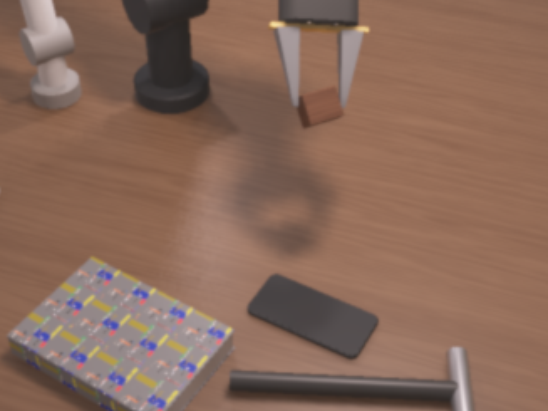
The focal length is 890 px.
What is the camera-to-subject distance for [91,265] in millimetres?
1161

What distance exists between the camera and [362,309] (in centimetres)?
114.6

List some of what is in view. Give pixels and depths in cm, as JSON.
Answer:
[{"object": "phone", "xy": [314, 316], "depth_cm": 113.6}, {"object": "hammer", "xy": [377, 388], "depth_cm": 103.9}]

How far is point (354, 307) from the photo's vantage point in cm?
114.7

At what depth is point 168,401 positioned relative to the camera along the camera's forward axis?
3.313 ft

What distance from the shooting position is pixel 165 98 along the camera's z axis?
1.431m

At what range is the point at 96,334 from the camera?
3.539ft
